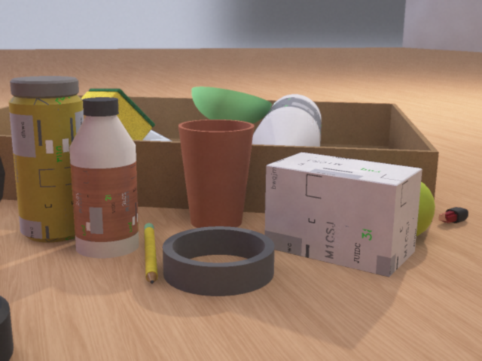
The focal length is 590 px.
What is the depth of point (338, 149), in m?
0.62
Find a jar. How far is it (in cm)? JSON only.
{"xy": [44, 153], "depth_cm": 52.6}
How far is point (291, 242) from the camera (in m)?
0.53
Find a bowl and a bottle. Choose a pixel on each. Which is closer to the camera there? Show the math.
Bowl: at (230, 104), depth ≈ 82.7 cm
Bottle: at (104, 183), depth ≈ 50.1 cm
Compare the depths: 50.1 < 82.7
Closer: bottle
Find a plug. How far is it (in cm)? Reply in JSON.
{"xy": [454, 215], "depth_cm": 61.2}
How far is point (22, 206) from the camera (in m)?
0.55
